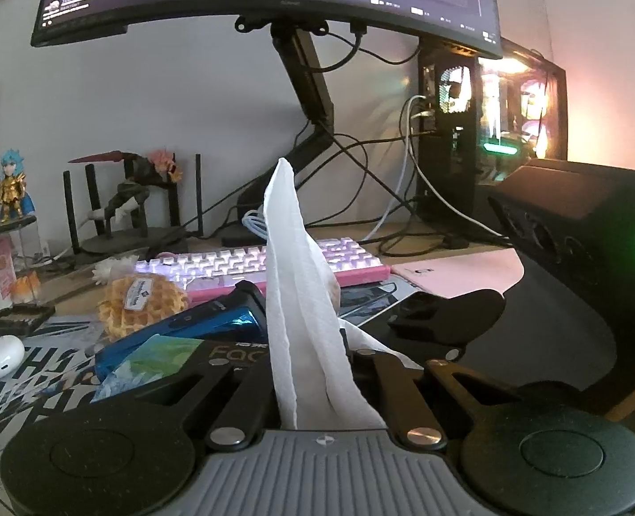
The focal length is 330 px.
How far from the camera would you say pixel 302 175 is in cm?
66.2

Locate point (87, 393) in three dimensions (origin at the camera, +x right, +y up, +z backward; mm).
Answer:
(-175, -101, -190)

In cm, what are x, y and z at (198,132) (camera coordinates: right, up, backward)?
(-23.0, 24.0, -57.8)

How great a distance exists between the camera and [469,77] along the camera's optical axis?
53.6cm

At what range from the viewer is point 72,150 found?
50.4 centimetres

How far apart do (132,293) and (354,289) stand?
0.240 m

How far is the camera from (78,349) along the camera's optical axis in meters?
0.242

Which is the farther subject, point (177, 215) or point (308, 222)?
point (308, 222)

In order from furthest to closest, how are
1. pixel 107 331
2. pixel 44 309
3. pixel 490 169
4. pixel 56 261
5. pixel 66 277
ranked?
pixel 490 169, pixel 56 261, pixel 66 277, pixel 44 309, pixel 107 331

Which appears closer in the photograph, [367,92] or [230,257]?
[230,257]

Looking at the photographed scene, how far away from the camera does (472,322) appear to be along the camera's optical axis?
0.493 ft

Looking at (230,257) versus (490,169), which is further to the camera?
(490,169)

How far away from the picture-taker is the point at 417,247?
1.811ft

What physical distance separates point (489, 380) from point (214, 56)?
68.0 cm

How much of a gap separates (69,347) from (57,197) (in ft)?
1.484

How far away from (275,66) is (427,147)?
37.5 centimetres

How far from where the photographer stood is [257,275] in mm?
359

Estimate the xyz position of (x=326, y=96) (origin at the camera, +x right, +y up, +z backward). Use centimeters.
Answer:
(1.6, 30.1, -56.7)

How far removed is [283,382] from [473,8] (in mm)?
501

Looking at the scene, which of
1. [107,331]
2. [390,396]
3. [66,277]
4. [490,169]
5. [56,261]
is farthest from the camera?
[490,169]

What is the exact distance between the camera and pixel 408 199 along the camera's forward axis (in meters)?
0.704

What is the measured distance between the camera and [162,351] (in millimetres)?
165

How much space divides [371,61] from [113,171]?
1.944 feet
